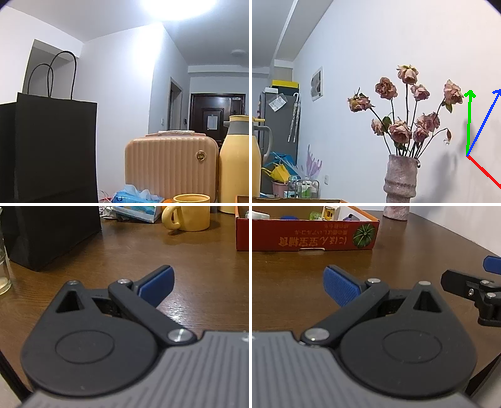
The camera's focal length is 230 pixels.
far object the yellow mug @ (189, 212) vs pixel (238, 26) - pixel (238, 26)
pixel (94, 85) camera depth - 2.377 metres
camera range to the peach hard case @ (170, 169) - 0.688 metres
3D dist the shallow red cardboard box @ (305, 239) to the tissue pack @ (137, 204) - 0.442 metres
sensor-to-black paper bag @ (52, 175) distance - 0.332 metres
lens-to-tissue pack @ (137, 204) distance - 0.587 metres
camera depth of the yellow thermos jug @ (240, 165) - 0.708 metres
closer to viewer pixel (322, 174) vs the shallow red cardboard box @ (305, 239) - the shallow red cardboard box @ (305, 239)
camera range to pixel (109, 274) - 0.341 metres
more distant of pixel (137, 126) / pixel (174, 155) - pixel (137, 126)
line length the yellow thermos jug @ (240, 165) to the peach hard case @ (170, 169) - 0.216 metres
